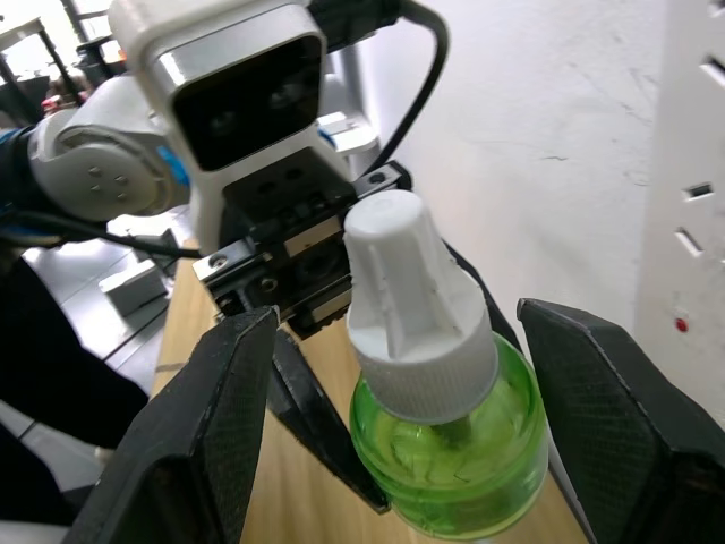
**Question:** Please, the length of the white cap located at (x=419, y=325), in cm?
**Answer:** 4.7 cm

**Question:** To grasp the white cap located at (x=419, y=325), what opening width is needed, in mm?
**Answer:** 27 mm

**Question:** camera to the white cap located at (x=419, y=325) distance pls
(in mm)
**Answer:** 82 mm

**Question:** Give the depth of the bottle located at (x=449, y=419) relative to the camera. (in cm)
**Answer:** 8.8 cm

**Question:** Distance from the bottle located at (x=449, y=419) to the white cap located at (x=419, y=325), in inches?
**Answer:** 0.9 in

